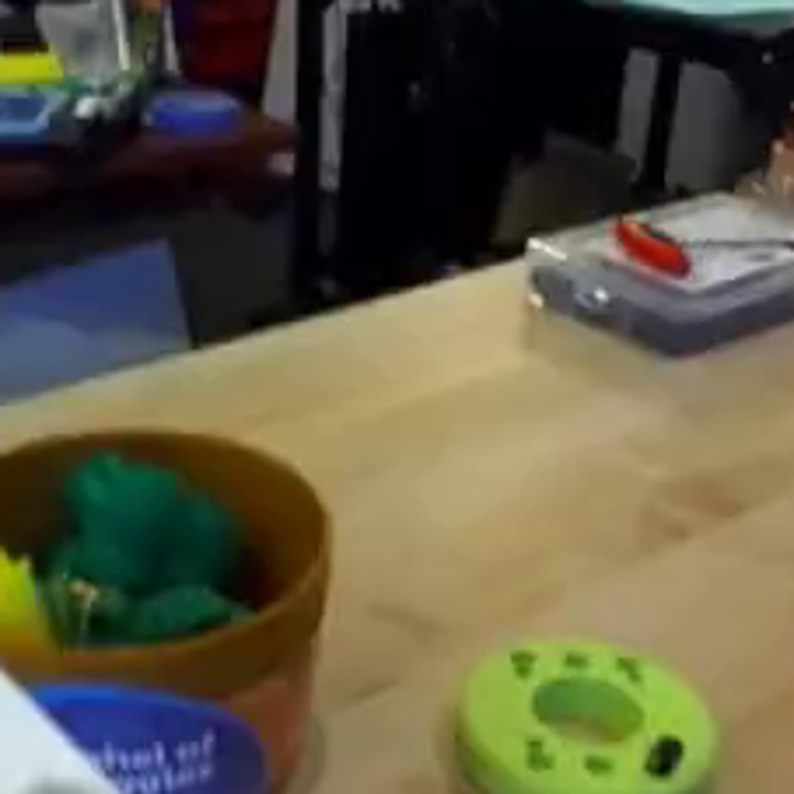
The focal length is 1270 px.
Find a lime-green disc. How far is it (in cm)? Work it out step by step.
Location: (585, 725)
Endpoints: (459, 739), (715, 739)
Span in pixels = 715 - 459 = 256 px
Real span ≈ 8.5 cm
Distance from the camera = focal length × real span / span in pixels = 1270 × 8.5 / 256 = 42.2 cm
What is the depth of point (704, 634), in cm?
51.6
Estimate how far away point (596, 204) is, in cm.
246.5
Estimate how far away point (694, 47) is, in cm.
184.4
